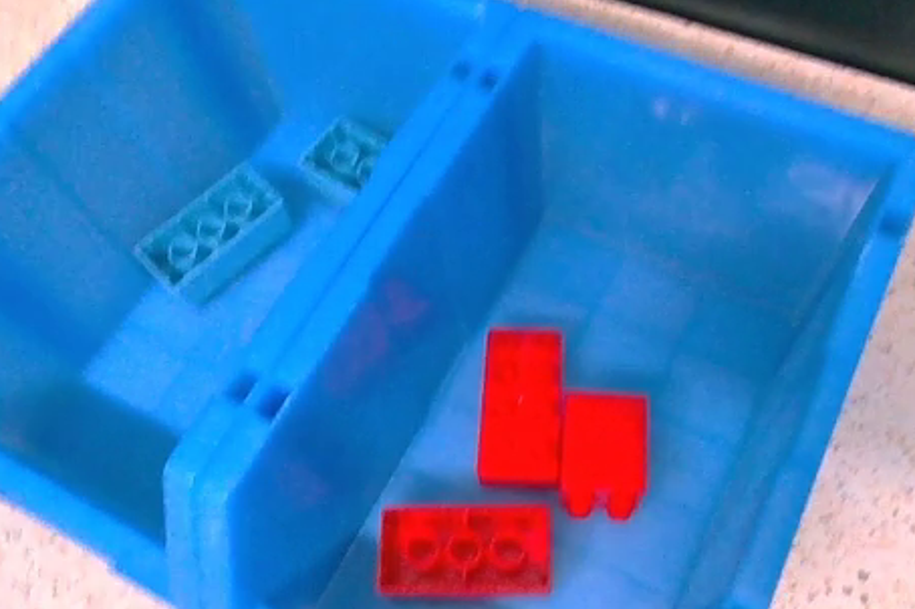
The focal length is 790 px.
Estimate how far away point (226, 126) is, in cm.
37.3
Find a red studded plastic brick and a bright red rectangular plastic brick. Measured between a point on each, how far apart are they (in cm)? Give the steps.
Red studded plastic brick: at (440, 549), depth ≈ 29.6 cm
Bright red rectangular plastic brick: at (520, 422), depth ≈ 31.3 cm
Offset in the image plane ≈ 5.6 cm
Depth offset = 31.3 − 29.6 = 1.7 cm
Distance = √(offset in the image plane² + depth offset²) = √(5.6² + 1.7²) = 5.9 cm
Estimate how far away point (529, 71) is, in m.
0.285
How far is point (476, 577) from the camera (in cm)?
29.6
